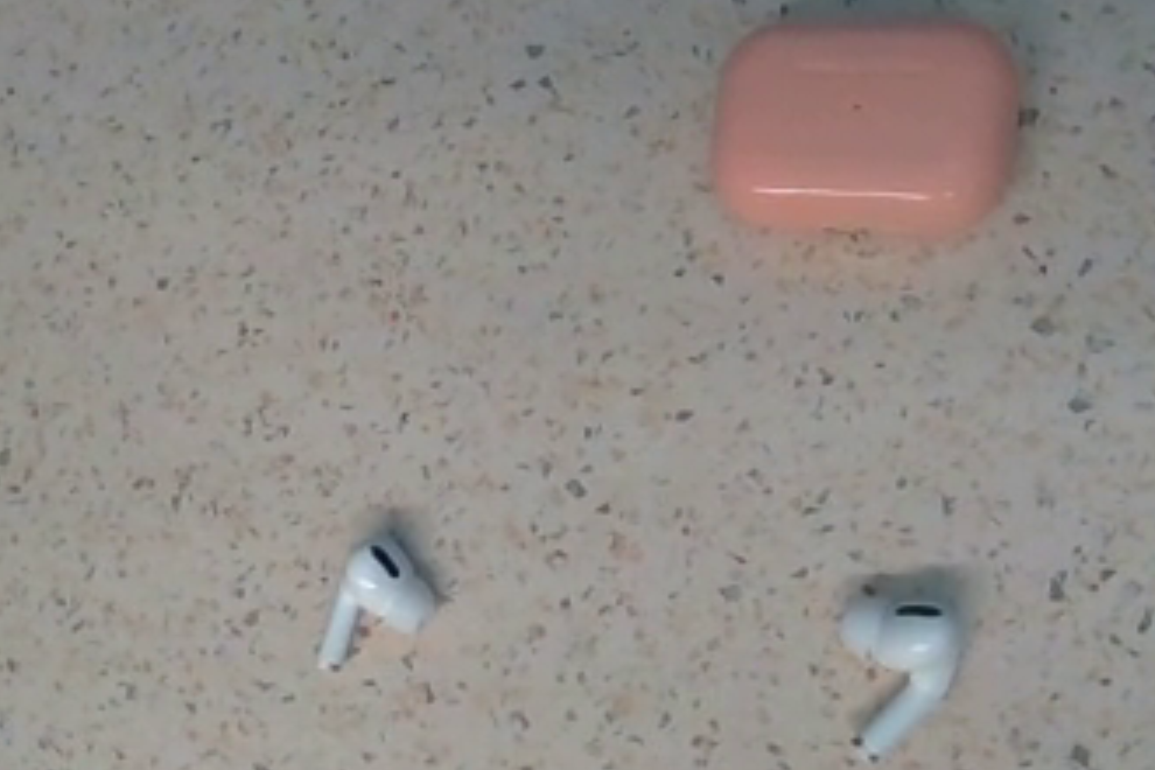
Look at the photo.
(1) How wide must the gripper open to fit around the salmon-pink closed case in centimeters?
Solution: ~5.9 cm
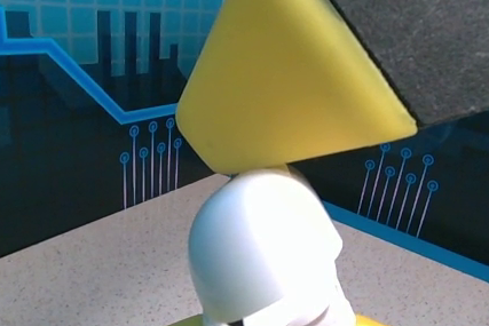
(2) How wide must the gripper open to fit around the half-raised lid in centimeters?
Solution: ~2.0 cm
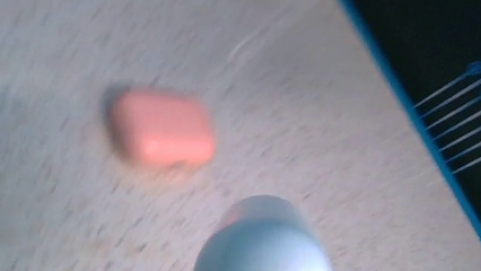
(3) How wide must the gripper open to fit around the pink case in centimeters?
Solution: ~5.9 cm
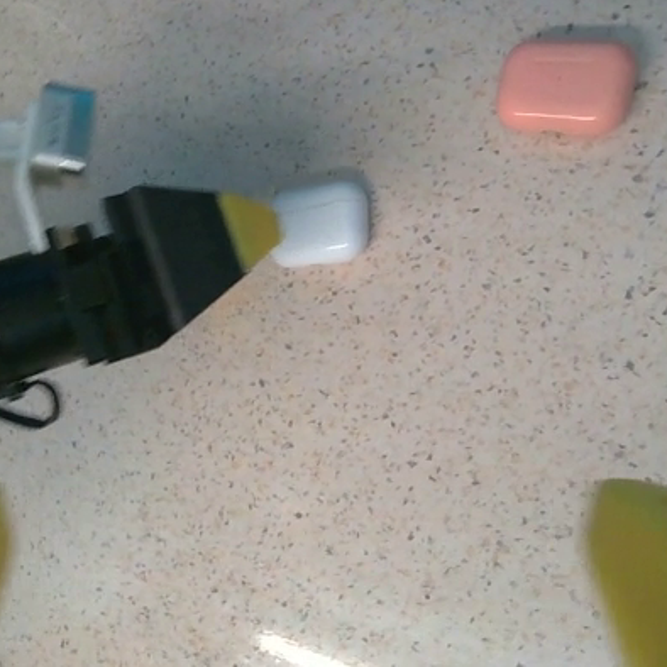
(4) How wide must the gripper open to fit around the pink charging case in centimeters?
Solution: ~5.8 cm
